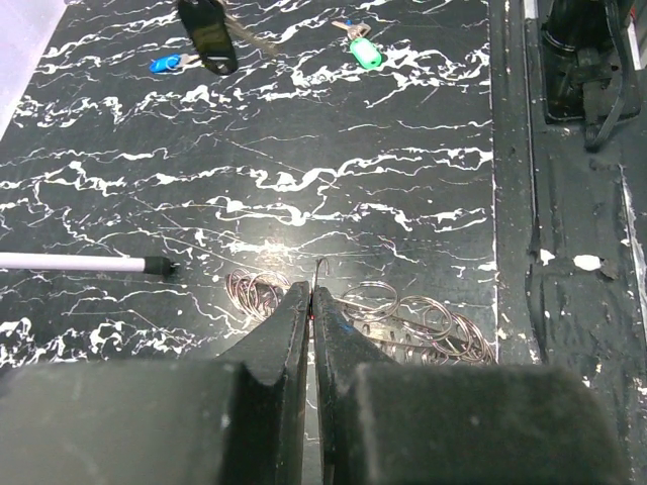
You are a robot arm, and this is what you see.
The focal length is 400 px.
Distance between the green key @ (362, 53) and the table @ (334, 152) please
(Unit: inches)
5.2 in
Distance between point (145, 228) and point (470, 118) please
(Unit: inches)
14.4 in
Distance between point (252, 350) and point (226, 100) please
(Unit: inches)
18.2 in
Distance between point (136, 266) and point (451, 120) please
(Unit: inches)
13.4 in
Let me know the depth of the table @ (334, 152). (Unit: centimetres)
41.0 cm
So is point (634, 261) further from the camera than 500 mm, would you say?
no
